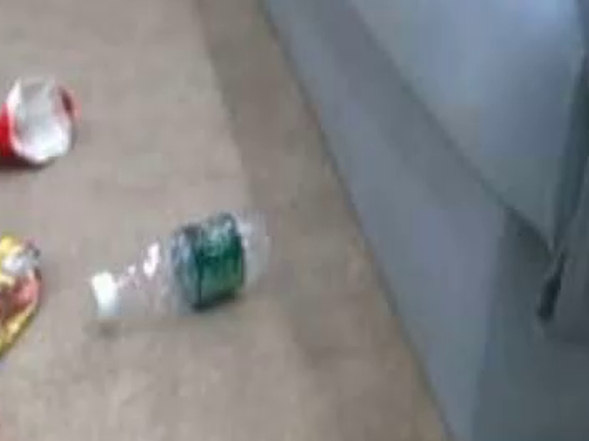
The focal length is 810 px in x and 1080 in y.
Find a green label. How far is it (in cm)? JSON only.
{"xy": [210, 257], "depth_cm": 77.8}
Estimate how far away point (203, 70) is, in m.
1.25
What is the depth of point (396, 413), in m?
0.70
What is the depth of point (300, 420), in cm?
69.6
